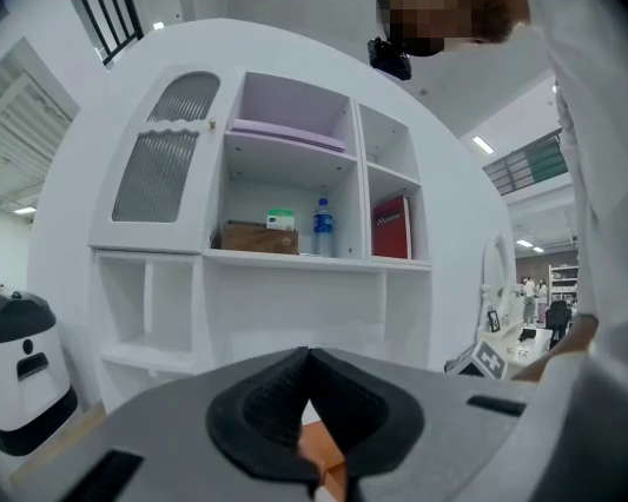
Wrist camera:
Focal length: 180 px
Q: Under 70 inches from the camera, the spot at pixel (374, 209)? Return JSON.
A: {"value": true}
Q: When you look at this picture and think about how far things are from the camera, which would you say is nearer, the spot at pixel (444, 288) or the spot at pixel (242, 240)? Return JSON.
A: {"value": "spot at pixel (242, 240)"}
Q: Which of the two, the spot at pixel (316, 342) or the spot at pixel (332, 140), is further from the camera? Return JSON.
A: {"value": "spot at pixel (316, 342)"}
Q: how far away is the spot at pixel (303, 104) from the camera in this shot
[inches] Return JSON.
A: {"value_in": 23.6}
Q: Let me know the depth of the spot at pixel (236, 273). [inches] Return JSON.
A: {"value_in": 24.8}
